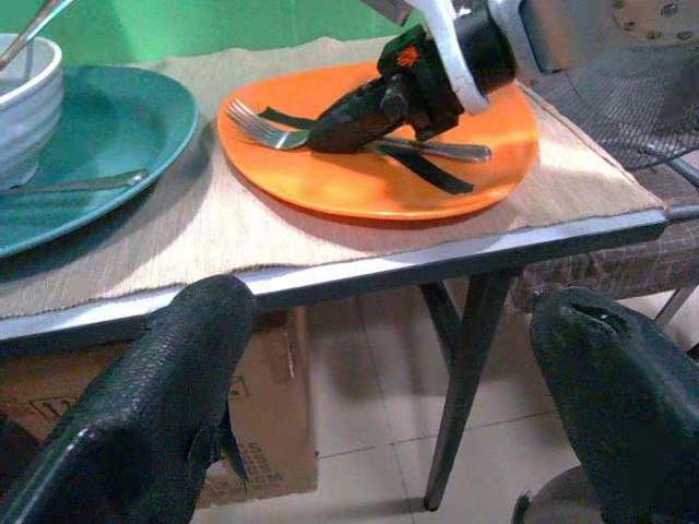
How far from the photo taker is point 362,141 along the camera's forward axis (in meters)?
0.274

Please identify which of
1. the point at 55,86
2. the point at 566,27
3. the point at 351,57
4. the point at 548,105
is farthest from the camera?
the point at 351,57

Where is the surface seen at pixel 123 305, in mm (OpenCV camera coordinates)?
(-113, 21, 217)

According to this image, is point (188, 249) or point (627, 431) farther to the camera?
point (188, 249)

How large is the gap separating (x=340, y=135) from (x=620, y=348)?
22.7cm

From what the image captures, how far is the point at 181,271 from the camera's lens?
22.9 cm

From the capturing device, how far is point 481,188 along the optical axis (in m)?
0.255

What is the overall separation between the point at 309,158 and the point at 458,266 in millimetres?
118

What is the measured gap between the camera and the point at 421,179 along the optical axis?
26.6 centimetres

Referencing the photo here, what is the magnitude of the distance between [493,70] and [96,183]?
0.218m

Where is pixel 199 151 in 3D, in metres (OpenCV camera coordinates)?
(-0.106, -0.077, 0.304)

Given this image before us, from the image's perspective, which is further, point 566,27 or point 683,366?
point 566,27

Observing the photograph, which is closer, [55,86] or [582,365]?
[582,365]

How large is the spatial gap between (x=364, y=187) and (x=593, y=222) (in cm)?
13.3

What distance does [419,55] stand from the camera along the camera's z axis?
8.85 inches

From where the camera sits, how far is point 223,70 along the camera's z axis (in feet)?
1.333

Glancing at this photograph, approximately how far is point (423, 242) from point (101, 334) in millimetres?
169

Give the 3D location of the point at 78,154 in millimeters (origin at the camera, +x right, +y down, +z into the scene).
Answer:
(-181, -72, 289)

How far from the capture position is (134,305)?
0.216 m

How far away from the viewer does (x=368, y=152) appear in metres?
0.286

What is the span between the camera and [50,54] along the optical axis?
252 millimetres

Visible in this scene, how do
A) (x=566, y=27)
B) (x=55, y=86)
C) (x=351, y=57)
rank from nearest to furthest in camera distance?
(x=566, y=27) → (x=55, y=86) → (x=351, y=57)

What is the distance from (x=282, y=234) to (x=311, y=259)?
0.085 ft
